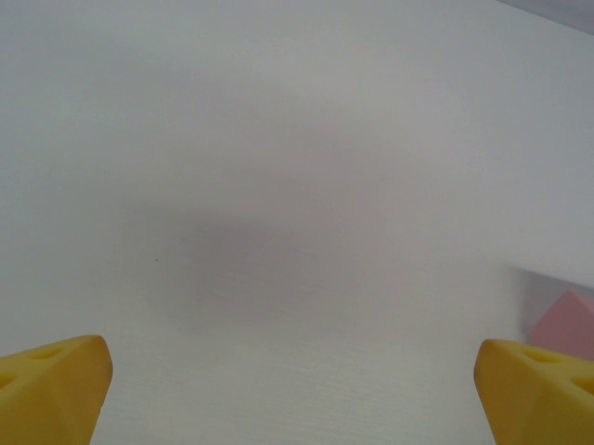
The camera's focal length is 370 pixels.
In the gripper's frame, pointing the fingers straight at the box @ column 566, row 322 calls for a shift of 16cm right and 8cm down.
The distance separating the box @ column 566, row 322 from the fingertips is 21cm.
